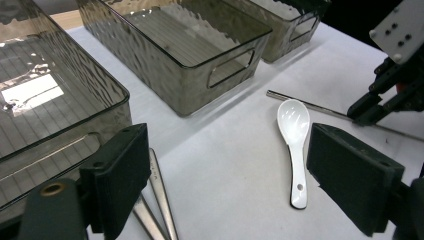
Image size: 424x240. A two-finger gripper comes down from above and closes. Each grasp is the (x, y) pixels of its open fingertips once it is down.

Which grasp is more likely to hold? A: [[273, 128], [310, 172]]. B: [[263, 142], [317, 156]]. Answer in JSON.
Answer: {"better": "B", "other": "finger_hits_object"}

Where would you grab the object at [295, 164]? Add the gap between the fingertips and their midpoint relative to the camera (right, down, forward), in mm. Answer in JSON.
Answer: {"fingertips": [[271, 146], [309, 156]], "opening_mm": 46, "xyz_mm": [92, 36, 254]}

